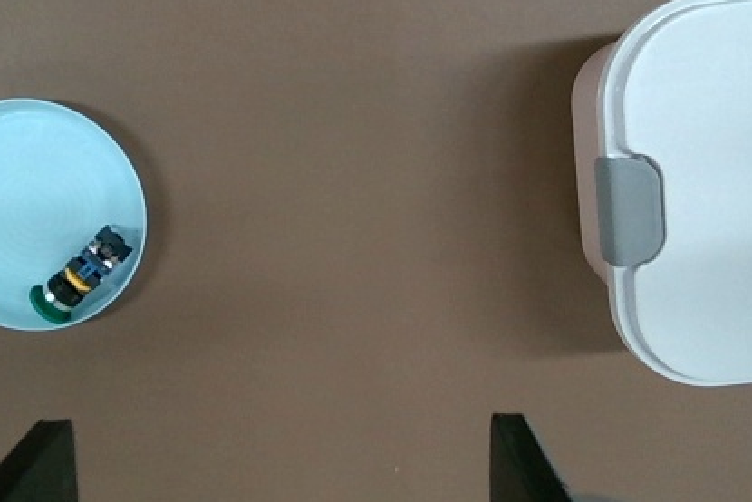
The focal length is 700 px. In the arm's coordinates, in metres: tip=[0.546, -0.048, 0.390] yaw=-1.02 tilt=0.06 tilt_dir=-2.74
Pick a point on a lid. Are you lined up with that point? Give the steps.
Lid: at (751, 173)
Where the gripper would land: (323, 167)
Offset right in the picture ≈ 0.252 m
Offset up in the picture ≈ 0.015 m
Picture right, in the arm's axes = (cos(yaw), sin(yaw)) = (cos(-1.02), sin(-1.02)) = (0.523, -0.852)
Picture up, in the arm's axes = (-sin(yaw), cos(yaw)) = (0.852, 0.523)
Move = offset right × picture right + offset up × picture up = 0.252 × (0.523, -0.852) + 0.015 × (0.852, 0.523) = (0.145, -0.207) m
Target = tip + move = (0.546, -0.048) + (0.145, -0.207) = (0.691, -0.255) m
Length of the move = √(0.145² + (-0.207)²) = 0.253 m
Lined up (within 0.02 m)? 0.253 ≥ 0.02, so no
